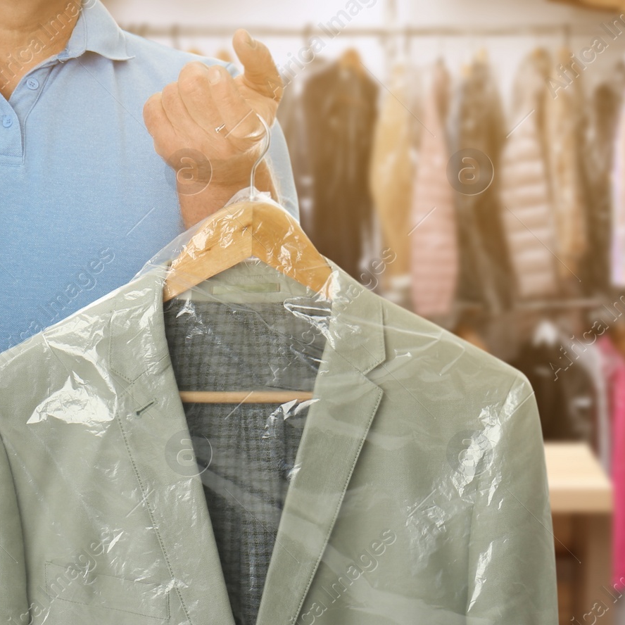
Query: Let me know the length of the pink garment at (433, 217). In feet, please. Digits only.
Result: 2.3
Query: Distance of the pink garment at (433, 217) from the lens, in feet? Digits only.
Result: 10.4
